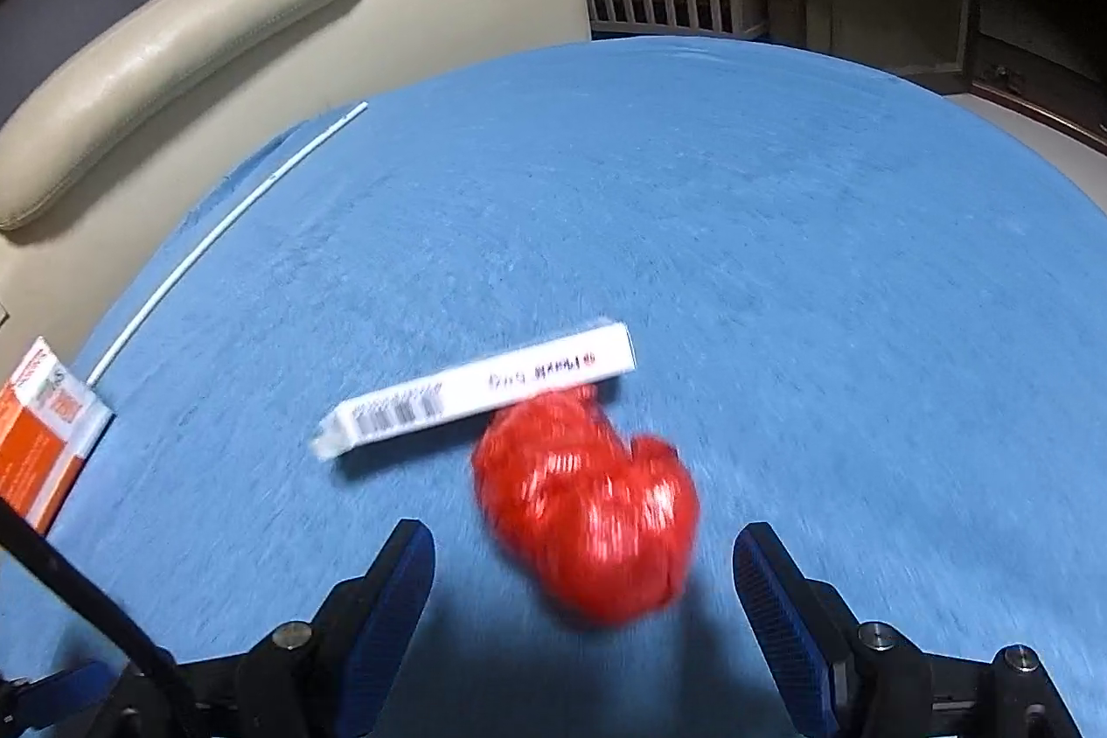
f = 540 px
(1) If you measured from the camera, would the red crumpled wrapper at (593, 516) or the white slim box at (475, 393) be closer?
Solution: the red crumpled wrapper
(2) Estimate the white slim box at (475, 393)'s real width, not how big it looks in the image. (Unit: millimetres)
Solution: 17 mm
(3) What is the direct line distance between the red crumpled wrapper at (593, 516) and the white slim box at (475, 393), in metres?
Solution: 0.060 m
